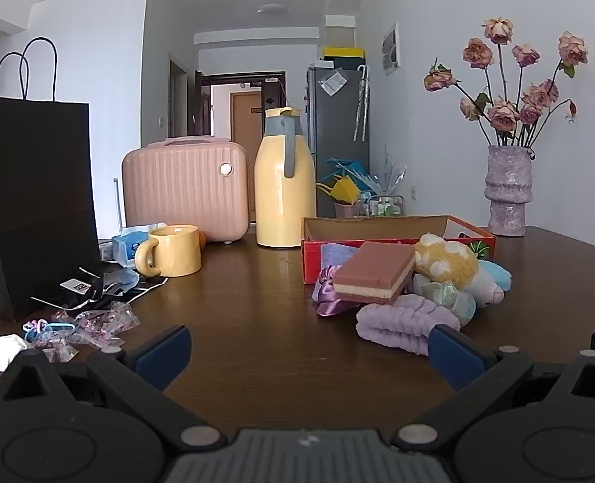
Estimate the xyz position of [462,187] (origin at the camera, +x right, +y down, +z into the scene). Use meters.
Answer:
(0.755, -0.246, 1.581)

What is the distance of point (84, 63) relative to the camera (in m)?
2.586

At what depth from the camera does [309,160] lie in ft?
2.693

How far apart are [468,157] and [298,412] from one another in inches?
60.11

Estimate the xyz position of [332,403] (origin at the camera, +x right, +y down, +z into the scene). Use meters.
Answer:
(0.028, 0.137, 0.292)

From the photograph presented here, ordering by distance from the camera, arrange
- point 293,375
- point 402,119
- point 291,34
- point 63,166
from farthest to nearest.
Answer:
1. point 291,34
2. point 402,119
3. point 63,166
4. point 293,375

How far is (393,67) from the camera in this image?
7.793 feet

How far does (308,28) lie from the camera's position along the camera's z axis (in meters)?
4.243

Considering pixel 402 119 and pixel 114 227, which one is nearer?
pixel 402 119

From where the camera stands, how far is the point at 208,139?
85.5cm

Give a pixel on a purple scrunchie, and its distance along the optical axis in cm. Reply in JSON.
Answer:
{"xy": [331, 299], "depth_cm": 46.1}

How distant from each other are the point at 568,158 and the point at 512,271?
52.6 cm

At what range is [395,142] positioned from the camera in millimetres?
2590

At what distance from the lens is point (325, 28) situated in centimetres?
365.0

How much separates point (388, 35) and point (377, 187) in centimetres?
116.2

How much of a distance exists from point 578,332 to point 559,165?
745 millimetres

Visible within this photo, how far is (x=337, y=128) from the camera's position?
3.301 metres
